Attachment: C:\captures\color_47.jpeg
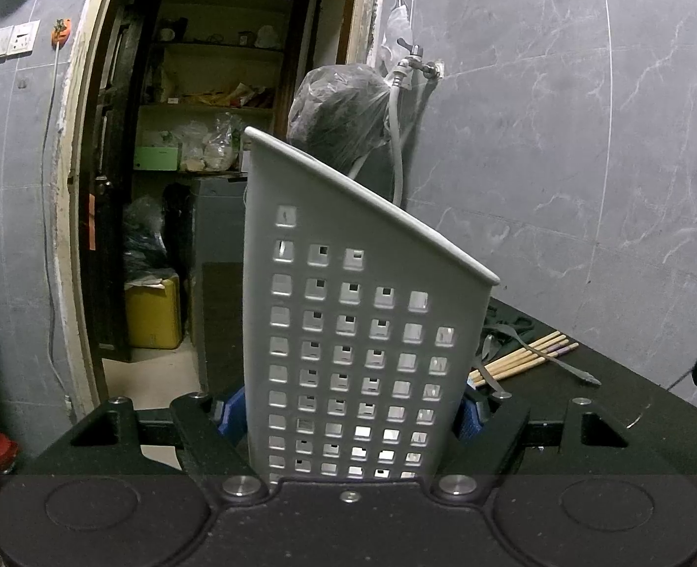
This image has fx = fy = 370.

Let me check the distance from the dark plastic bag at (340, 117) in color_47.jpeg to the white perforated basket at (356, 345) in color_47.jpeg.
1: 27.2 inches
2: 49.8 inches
1
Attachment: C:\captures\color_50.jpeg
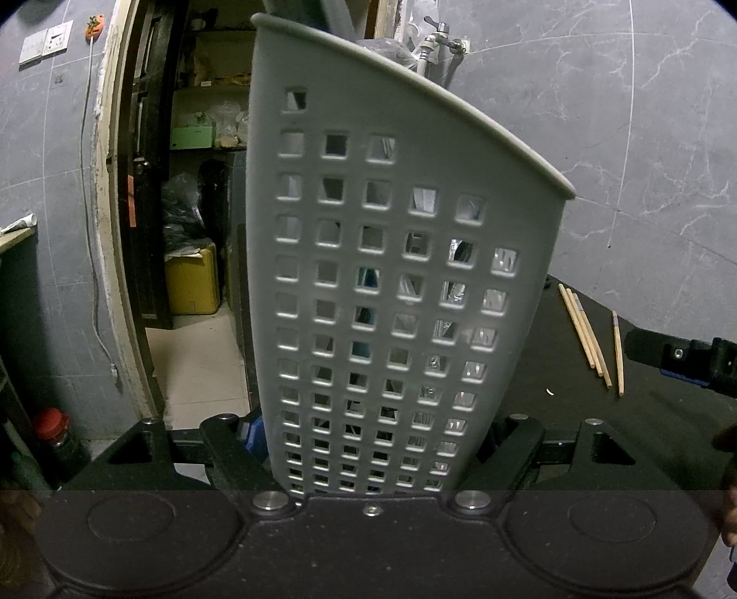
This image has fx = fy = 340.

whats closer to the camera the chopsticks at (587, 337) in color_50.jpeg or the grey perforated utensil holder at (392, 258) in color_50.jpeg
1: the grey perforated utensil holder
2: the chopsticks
1
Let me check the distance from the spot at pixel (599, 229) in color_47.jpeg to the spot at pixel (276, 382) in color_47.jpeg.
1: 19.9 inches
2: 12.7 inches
1
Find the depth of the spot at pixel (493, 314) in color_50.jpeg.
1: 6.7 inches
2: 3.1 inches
2
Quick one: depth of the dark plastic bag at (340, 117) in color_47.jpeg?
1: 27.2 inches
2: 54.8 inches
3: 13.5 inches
1
